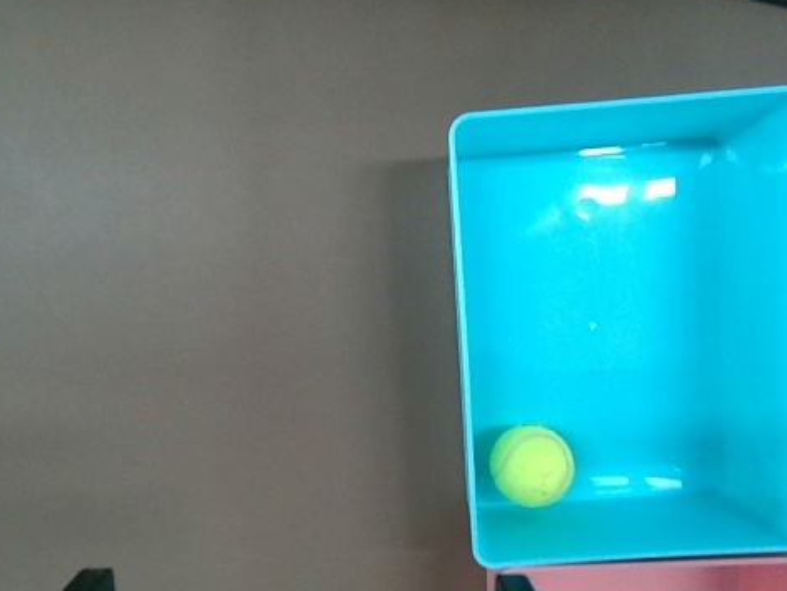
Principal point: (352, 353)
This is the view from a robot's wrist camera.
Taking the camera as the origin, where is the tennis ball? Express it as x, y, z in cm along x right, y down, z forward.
13.7, 8.4, 49.1
